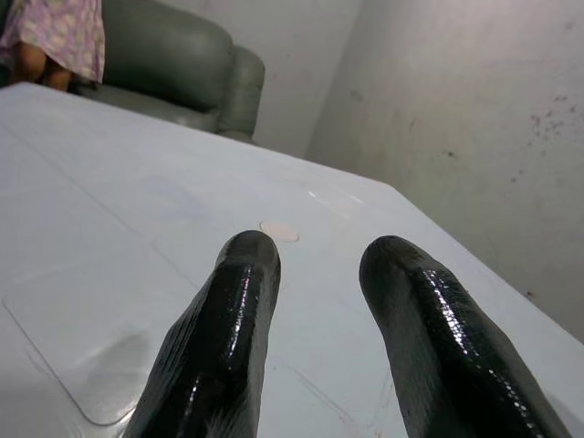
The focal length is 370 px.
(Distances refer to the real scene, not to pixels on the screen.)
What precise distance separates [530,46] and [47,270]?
1.06 meters

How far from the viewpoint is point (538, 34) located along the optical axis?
0.87m

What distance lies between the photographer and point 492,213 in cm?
89.1

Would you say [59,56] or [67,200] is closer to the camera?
[67,200]

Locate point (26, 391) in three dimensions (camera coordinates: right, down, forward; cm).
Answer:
(-12.6, 7.9, 17.0)

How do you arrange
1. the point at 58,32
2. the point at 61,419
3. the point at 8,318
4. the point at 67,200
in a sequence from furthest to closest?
the point at 58,32, the point at 67,200, the point at 8,318, the point at 61,419

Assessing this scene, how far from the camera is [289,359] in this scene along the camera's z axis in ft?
0.82

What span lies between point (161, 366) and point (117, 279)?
0.23 m

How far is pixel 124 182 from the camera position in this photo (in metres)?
0.41

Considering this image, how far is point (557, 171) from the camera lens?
79.8 centimetres

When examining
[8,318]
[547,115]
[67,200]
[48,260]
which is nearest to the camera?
[8,318]

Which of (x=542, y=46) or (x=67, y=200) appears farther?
(x=542, y=46)

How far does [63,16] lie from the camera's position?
1109 mm

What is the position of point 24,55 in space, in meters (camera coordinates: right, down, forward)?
(-0.791, -0.474, 1.060)

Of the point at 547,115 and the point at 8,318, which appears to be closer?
the point at 8,318

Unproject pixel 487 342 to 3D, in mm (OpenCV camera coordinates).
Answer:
(31, 20, 61)

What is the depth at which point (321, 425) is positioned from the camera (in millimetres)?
211

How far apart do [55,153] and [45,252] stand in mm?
207

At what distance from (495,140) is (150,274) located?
0.91m

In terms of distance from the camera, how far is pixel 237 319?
2.46 inches

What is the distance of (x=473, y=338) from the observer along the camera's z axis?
62mm

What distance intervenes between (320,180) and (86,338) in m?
0.59

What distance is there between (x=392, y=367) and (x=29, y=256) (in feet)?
0.86
